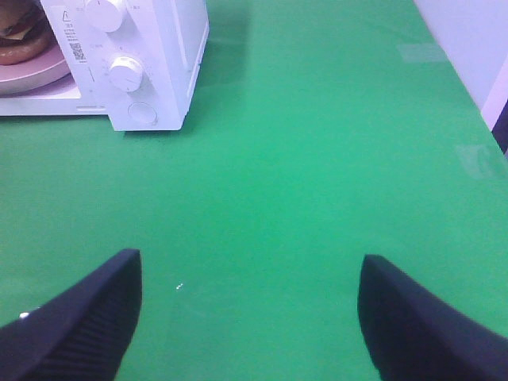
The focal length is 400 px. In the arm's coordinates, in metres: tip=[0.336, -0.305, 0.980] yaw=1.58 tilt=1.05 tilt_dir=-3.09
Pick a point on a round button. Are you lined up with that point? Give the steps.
Round button: pixel (105, 15)
Spot straight below the gripper: below the picture
Error right in the picture ≈ -0.152 m
Error up in the picture ≈ 0.330 m
Picture right, in the arm's axes = (cos(yaw), sin(yaw)) = (cos(1.58), sin(1.58)) = (-0.009, 1.000)
Picture up, in the arm's axes = (-sin(yaw), cos(yaw)) = (-1.000, -0.009)
Move = error right * picture right + error up * picture up = -0.152 * (-0.009, 1.000) + 0.330 * (-1.000, -0.009) = (-0.329, -0.155) m
Target = tip + move = (0.336, -0.305) + (-0.329, -0.155) = (0.007, -0.460) m
Length of the move = sqrt((-0.329)^2 + (-0.155)^2) = 0.364 m
Lined up (within 0.02 m)? 0.364 >= 0.02, so no
